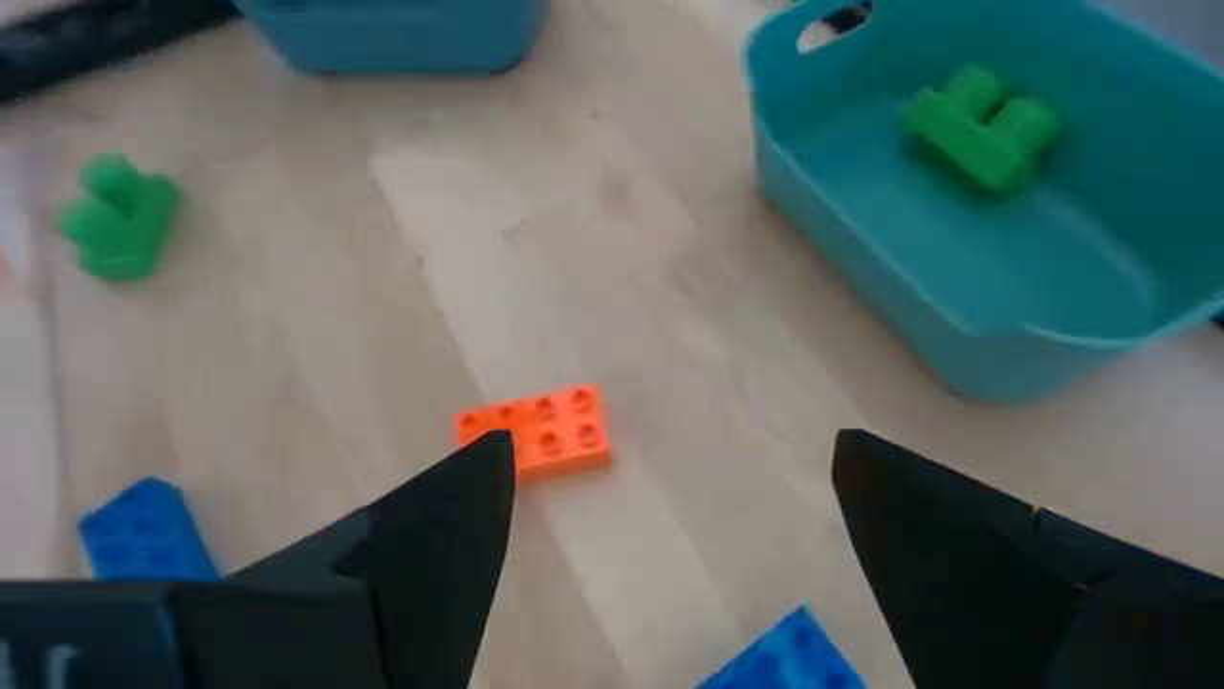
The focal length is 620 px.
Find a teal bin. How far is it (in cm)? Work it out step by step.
Position in the image: (337, 37)
Edge pixels: (266, 37), (536, 37)
Span in pixels = 536 - 266 = 270 px
Physical span ~ 17.2 cm
Depth = focal length * physical span / span in pixels = 620 * 17.2 / 270 = 39.5 cm
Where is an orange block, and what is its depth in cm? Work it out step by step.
Position in the image: (555, 420)
Edge pixels: (523, 399), (539, 477)
Span in pixels = sqrt((539 - 523)**2 + (477 - 399)**2) = 80 px
Physical span ~ 3.3 cm
Depth = focal length * physical span / span in pixels = 620 * 3.3 / 80 = 25.6 cm
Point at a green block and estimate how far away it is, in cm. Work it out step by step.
Position in the image: (111, 221)
Edge pixels: (90, 274), (141, 173)
Span in pixels = sqrt((141 - 90)**2 + (274 - 173)**2) = 113 px
Physical span ~ 6.2 cm
Depth = focal length * physical span / span in pixels = 620 * 6.2 / 113 = 34.0 cm
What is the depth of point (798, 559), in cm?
23.9
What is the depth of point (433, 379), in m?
0.293
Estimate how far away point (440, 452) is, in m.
0.275
